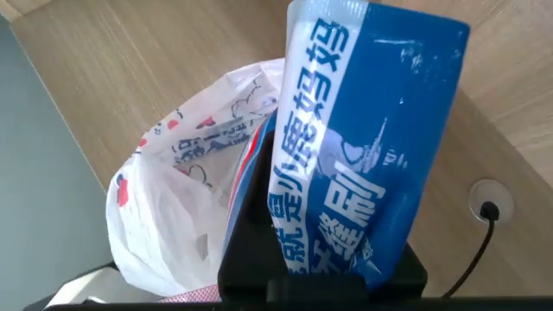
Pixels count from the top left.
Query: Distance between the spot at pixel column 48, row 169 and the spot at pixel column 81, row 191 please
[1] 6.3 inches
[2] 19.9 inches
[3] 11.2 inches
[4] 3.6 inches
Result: [1]
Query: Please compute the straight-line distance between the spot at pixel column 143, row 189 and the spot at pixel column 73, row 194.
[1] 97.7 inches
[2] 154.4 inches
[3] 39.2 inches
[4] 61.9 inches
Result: [3]
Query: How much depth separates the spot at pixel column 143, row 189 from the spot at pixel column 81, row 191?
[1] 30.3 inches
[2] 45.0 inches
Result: [1]
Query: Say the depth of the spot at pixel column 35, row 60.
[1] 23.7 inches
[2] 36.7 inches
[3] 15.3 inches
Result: [3]
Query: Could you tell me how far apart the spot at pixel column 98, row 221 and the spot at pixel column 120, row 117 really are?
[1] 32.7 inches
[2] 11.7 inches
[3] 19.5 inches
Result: [1]
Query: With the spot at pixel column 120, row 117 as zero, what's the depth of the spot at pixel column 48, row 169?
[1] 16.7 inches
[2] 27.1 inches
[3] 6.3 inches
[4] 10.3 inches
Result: [2]
